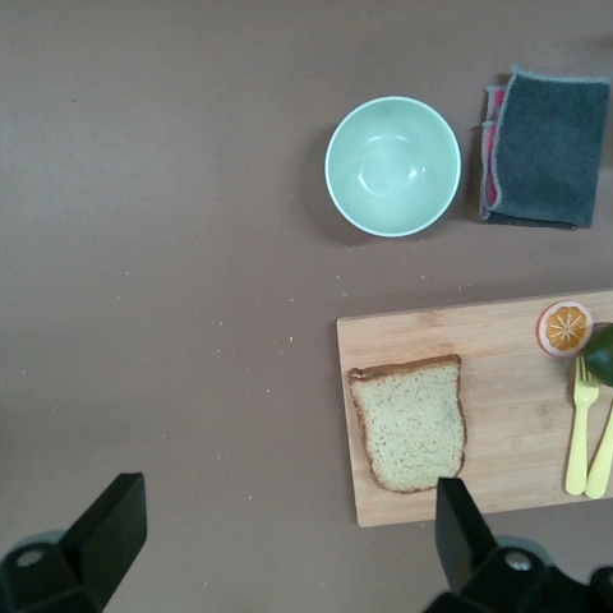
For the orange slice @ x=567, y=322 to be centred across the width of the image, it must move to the left.
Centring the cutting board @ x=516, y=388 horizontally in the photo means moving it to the left.
